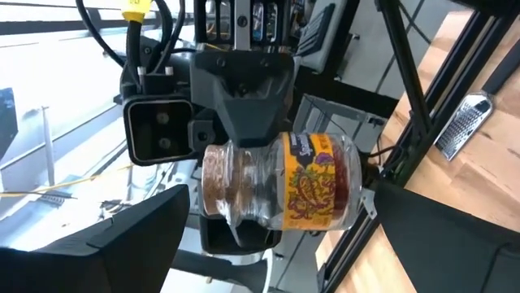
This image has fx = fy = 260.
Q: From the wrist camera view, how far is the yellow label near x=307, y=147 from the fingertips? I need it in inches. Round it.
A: Approximately 1in.
